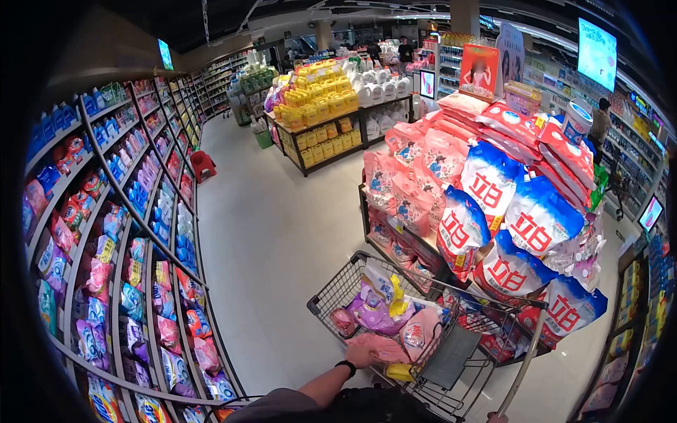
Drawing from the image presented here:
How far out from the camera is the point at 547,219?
631 mm

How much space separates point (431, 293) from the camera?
1.39 m

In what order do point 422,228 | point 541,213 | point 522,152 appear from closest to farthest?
point 541,213, point 522,152, point 422,228

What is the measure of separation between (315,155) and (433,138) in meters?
1.91

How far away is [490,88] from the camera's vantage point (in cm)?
79.9

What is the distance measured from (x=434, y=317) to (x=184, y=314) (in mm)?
1732

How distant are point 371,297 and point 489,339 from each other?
2.968 ft

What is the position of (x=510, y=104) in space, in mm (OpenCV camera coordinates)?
(741, -490, 744)

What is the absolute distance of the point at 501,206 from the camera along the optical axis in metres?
0.80

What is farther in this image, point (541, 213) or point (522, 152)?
point (522, 152)

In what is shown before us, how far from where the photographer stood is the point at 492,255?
2.556 ft

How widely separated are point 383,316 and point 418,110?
3.52m

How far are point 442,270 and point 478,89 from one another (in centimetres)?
101.3

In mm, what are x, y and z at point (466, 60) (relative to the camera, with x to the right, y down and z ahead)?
(584, -766, 817)

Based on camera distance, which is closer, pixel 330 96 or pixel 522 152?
pixel 522 152

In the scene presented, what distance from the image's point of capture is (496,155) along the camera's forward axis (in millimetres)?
776

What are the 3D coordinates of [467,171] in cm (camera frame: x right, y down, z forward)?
(53.8, -17.4, 92.2)

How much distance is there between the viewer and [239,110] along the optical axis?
485.5 cm

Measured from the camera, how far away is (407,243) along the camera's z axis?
4.830ft

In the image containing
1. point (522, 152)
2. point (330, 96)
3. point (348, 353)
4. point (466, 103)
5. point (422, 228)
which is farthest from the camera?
point (330, 96)

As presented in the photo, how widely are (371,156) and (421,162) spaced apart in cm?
29.6

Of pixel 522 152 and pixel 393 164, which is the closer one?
pixel 522 152

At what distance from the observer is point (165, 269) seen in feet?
3.81
